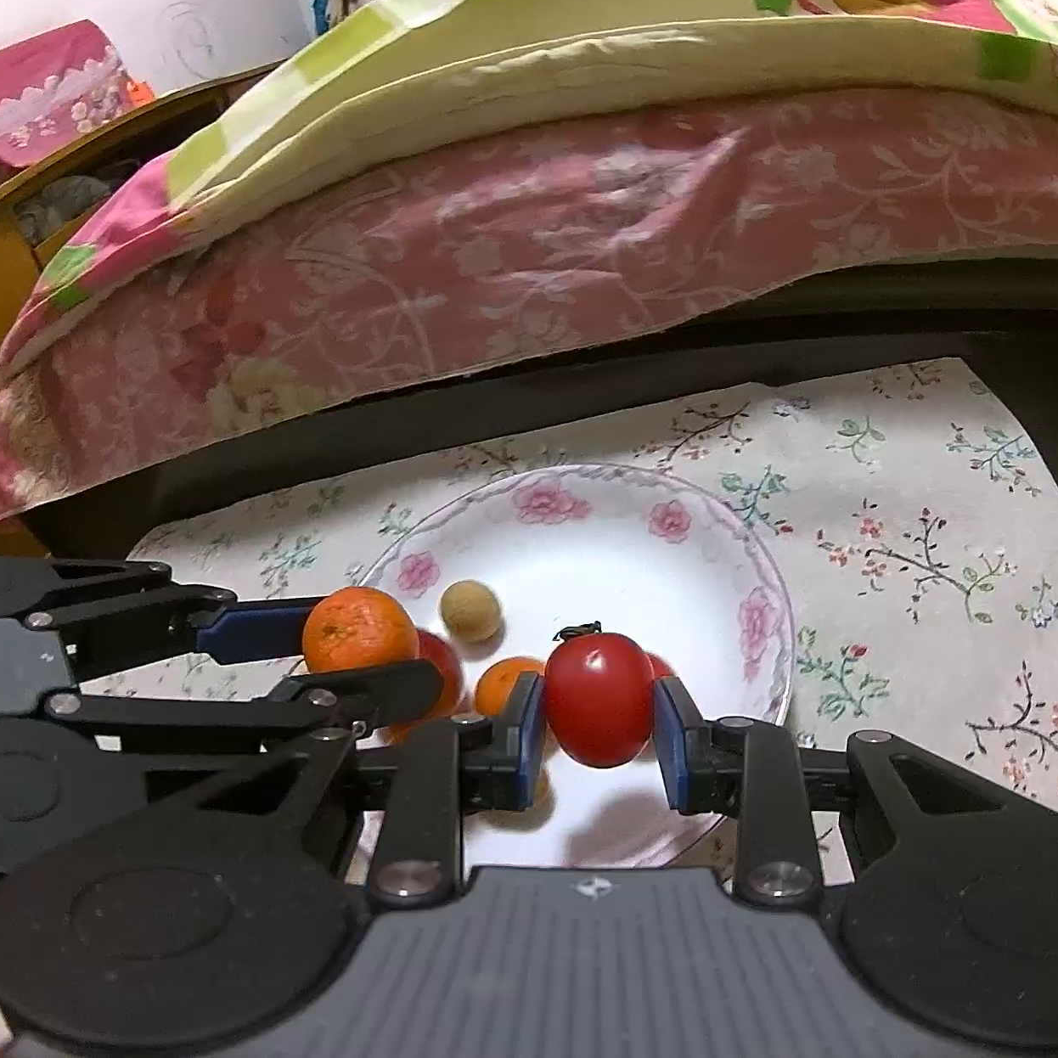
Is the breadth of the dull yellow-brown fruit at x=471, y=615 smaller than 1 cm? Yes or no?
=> no
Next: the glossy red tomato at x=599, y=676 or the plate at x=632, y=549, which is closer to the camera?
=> The glossy red tomato is in front.
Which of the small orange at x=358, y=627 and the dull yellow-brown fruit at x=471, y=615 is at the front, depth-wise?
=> The small orange.
